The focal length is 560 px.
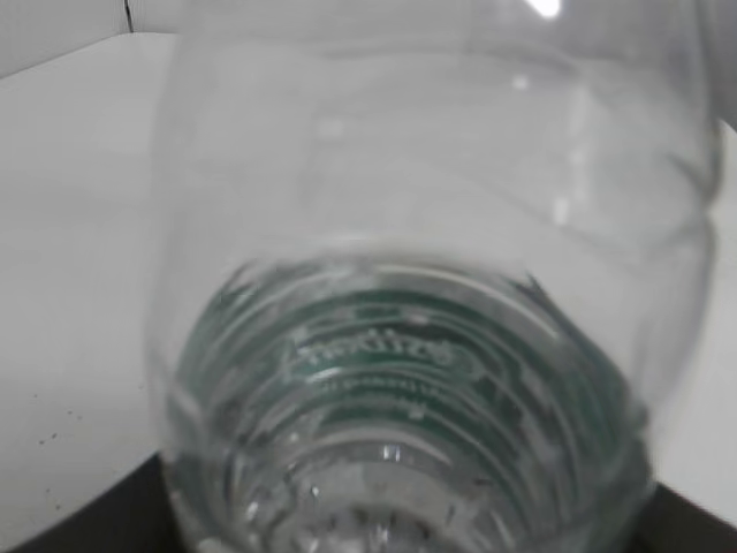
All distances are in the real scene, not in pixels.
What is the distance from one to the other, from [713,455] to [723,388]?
0.034 metres

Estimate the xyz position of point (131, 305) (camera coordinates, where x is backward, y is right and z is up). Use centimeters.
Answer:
(-23.1, -9.6, -2.0)

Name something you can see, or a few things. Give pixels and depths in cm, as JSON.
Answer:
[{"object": "bottle", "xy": [426, 229], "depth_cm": 29.0}]

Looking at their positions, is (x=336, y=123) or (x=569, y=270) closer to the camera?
(x=569, y=270)

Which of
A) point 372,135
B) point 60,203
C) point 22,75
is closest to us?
point 60,203

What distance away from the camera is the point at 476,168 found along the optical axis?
350 mm

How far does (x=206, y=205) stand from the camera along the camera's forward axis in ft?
0.986

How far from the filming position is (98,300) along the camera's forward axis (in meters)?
0.233

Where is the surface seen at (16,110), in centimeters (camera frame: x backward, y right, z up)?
(-41.6, -25.6, 10.7)

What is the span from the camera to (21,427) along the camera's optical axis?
178mm

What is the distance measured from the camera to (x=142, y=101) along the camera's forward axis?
0.439m

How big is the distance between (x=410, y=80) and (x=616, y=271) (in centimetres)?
23.5

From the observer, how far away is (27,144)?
1.190ft

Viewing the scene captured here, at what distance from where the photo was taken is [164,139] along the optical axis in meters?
0.373

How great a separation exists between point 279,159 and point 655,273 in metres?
0.217

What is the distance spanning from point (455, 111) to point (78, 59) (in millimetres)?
362

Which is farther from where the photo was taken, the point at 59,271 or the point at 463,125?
the point at 463,125

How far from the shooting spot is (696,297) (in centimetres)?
25.0
